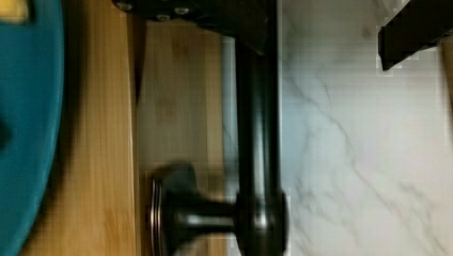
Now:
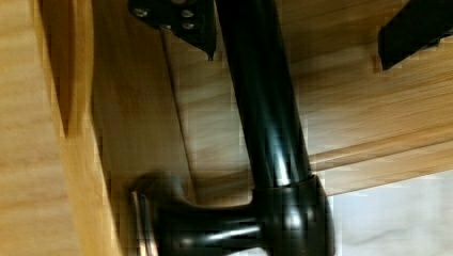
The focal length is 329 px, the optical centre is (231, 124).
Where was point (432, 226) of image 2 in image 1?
out of view
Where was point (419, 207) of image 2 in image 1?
out of view
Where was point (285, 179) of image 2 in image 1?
moved
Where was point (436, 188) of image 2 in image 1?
out of view
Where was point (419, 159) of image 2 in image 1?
out of view
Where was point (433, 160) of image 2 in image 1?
out of view
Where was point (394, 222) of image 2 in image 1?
out of view
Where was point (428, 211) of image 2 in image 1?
out of view
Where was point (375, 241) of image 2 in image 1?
out of view
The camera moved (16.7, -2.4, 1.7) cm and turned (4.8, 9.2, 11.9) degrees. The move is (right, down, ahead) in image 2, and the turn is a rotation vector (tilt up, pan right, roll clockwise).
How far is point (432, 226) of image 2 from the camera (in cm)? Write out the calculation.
In image 1: out of view, so can't triangulate
Depth ≈ 19.9 cm
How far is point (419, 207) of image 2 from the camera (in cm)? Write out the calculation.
In image 1: out of view, so can't triangulate
Depth ≈ 19.9 cm
